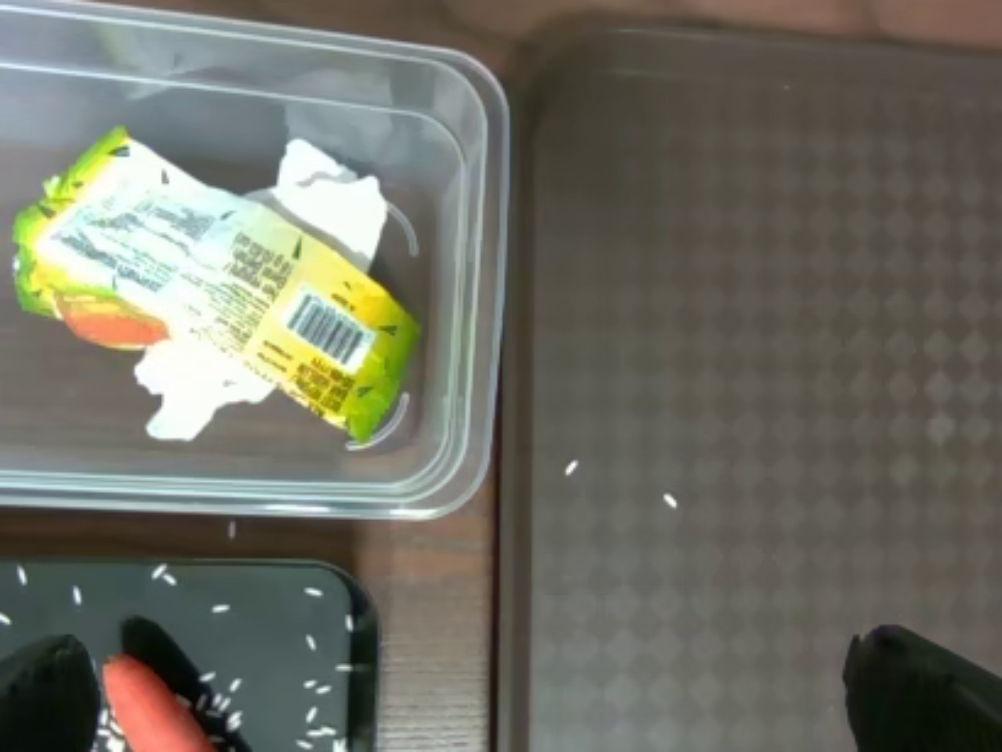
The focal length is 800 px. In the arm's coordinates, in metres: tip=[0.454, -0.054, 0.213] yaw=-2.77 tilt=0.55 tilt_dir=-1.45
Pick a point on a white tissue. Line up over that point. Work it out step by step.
White tissue: pixel (324, 194)
Spot straight below the gripper: (383, 519)
Error right in the image ≈ -0.025 m
Error up in the image ≈ 0.118 m
Image right, in the arm's axes = (cos(yaw), sin(yaw)) = (cos(-2.77), sin(-2.77)) = (-0.932, -0.363)
Image up, in the arm's axes = (-sin(yaw), cos(yaw)) = (0.363, -0.932)
Move = error right × image right + error up × image up = -0.025 × (-0.932, -0.363) + 0.118 × (0.363, -0.932) = (0.066, -0.101) m
Target = tip + move = (0.454, -0.054) + (0.066, -0.101) = (0.520, -0.155) m
Length of the move = √(0.066² + (-0.101)²) = 0.121 m
Lined up before moving (within 0.02 m)? 0.121 ≥ 0.02, so no
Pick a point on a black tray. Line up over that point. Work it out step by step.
Black tray: pixel (841, 439)
Spot straight below the gripper: (383, 519)
Error right in the image ≈ 0.192 m
Error up in the image ≈ 0.033 m
Image right, in the arm's axes = (cos(yaw), sin(yaw)) = (cos(-2.77), sin(-2.77)) = (-0.932, -0.363)
Image up, in the arm's axes = (-sin(yaw), cos(yaw)) = (0.363, -0.932)
Move = error right × image right + error up × image up = 0.192 × (-0.932, -0.363) + 0.033 × (0.363, -0.932) = (-0.167, -0.100) m
Target = tip + move = (0.454, -0.054) + (-0.167, -0.100) = (0.287, -0.154) m
Length of the move = √((-0.167)² + (-0.100)²) = 0.195 m
Lined up before moving (within 0.02 m)? 0.195 ≥ 0.02, so no
